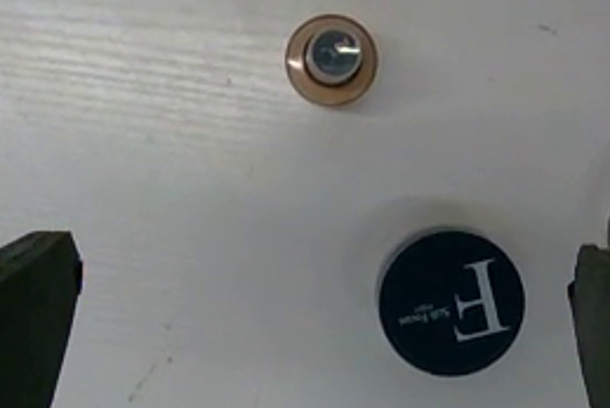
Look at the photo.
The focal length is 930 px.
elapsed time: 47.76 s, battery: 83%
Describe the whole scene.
A gripper's two dark jaws reach in from the left and right edges over a pale, lightly streaked surface. A round, dark object with a large white letter F sits at the lower right, near the right jaw. A smaller round, copper-coloured object with a shiny, dark-looking centre is near the top.

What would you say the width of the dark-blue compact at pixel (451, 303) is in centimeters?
Somewhere near 6.3 cm.

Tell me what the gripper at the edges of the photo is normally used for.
It is used for grasping and holding objects so they can be picked up or moved.

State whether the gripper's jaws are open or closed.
Open.

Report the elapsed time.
The elapsed time is 47.76 s.

